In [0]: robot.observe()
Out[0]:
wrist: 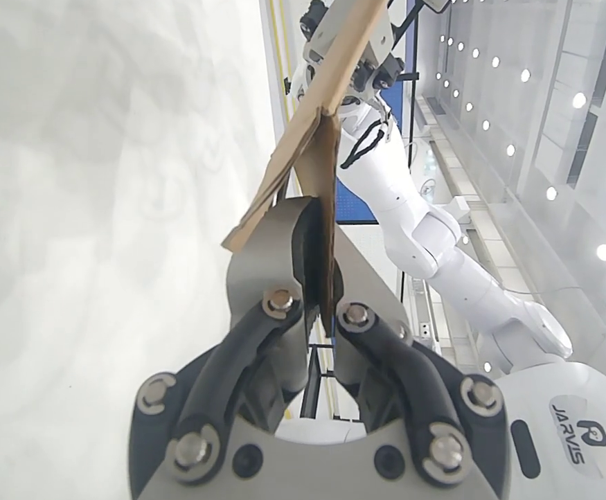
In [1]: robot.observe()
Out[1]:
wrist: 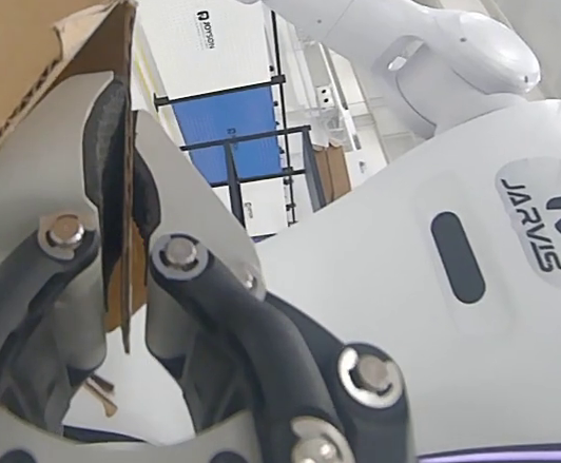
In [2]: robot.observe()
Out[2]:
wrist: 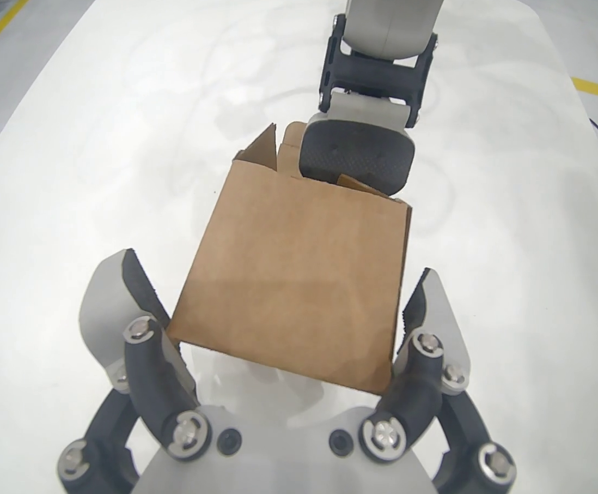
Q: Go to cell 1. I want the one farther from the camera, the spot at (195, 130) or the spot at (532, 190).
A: spot at (195, 130)
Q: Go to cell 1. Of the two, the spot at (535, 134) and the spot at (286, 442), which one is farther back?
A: spot at (535, 134)
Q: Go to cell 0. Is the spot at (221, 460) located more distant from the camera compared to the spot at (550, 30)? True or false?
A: false
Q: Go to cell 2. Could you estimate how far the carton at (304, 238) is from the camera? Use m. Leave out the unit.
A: 0.10
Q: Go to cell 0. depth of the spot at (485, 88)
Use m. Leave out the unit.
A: 5.82
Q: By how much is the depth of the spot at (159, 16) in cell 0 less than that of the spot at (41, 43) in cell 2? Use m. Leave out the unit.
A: 0.86
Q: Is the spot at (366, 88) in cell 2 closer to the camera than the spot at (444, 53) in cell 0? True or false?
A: true
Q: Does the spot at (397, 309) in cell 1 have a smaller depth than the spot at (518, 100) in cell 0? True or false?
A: true
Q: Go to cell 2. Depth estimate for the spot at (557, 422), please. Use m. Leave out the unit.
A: 0.16
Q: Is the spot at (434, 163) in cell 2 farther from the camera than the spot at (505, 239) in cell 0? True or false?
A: false
